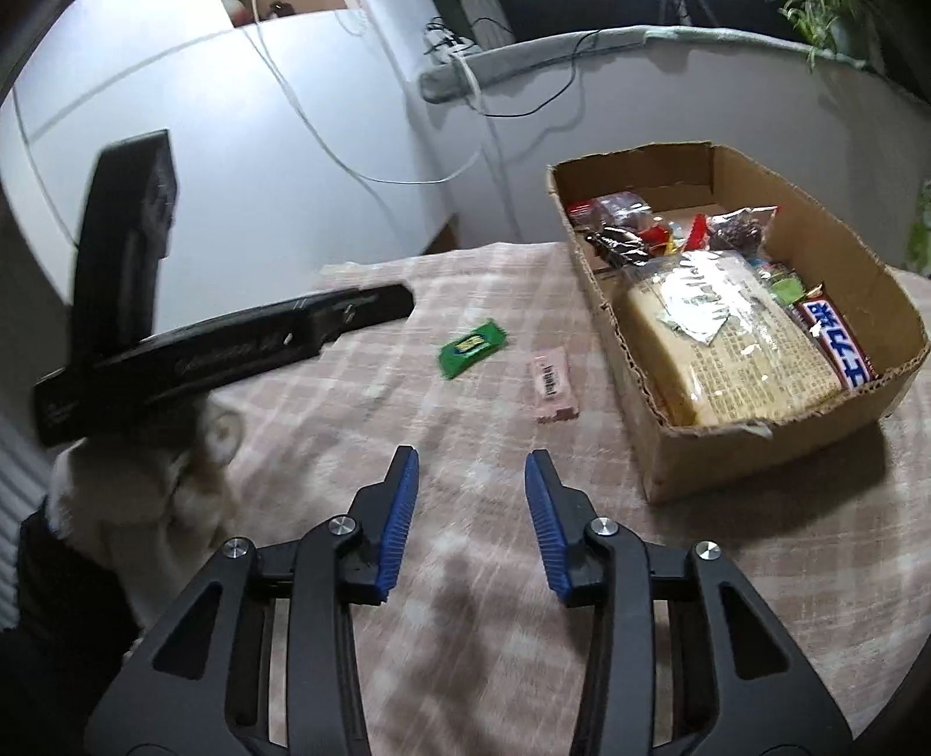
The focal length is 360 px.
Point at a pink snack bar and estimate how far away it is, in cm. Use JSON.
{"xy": [553, 384], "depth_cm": 18.8}
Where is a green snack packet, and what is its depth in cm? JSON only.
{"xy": [471, 348], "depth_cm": 22.7}
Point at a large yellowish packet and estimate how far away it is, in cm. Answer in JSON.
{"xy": [733, 349], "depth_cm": 11.9}
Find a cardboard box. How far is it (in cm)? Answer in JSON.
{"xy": [756, 459], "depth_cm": 9.4}
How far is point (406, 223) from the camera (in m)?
0.609
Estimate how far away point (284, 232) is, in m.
0.392
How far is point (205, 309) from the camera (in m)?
0.309
